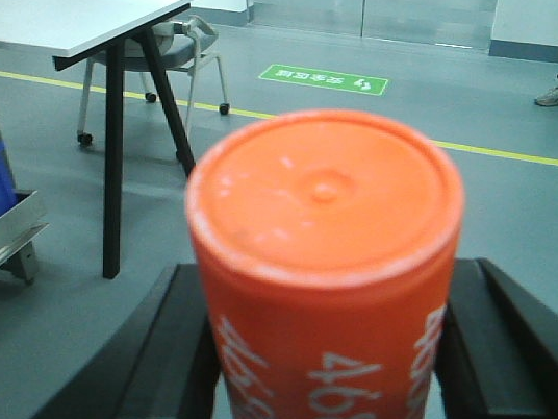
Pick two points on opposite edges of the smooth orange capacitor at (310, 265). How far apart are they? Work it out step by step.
Real span ≈ 3.8 cm
Endpoints: (199, 265), (453, 265)
Apparent span = 453 - 199 = 254 px
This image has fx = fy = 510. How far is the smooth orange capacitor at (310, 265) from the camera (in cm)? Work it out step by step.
Distance = focal length · real span / apparent span = 510 · 3.8 / 254 = 7.6 cm
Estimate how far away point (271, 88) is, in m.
2.90
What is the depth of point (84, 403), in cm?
6.8
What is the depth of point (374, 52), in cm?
351.2
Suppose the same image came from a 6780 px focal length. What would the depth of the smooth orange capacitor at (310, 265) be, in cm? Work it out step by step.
Distance = focal length · real span / apparent span = 6780 · 3.8 / 254 = 101.4 cm
